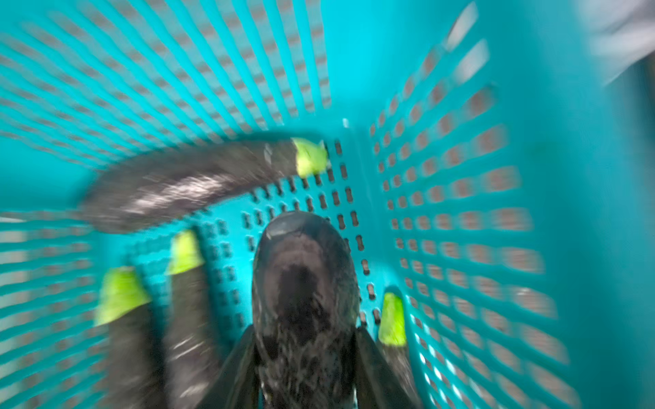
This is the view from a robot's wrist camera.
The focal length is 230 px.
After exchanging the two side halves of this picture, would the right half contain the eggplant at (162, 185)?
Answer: yes
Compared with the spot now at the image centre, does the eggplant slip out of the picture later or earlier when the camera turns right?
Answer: earlier
